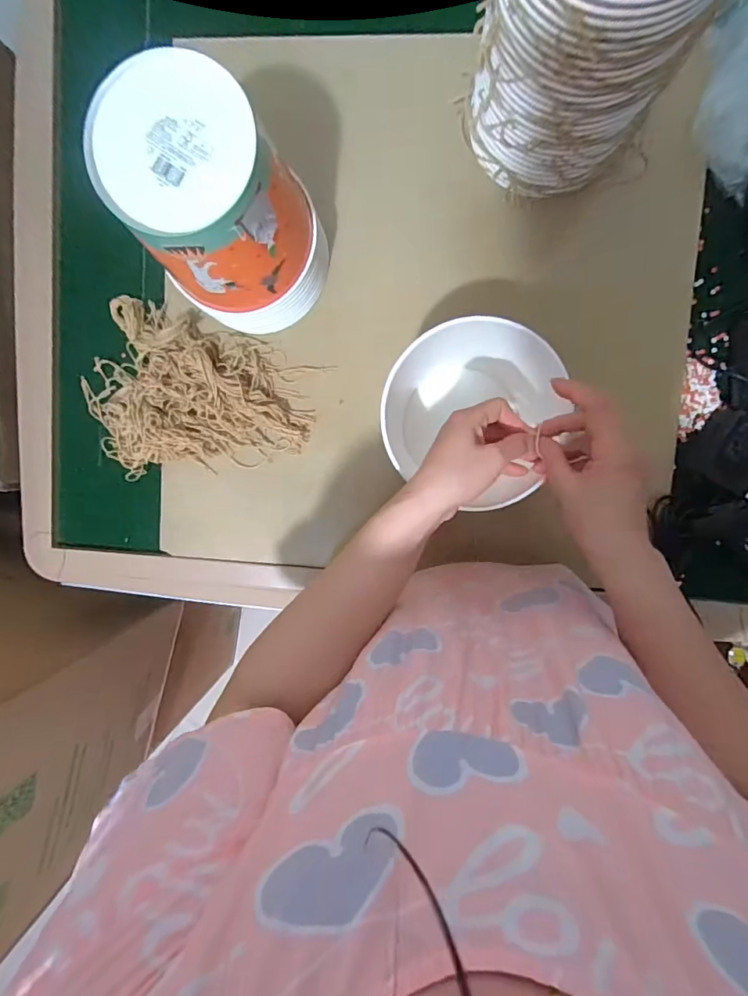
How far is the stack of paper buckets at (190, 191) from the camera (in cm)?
43.1
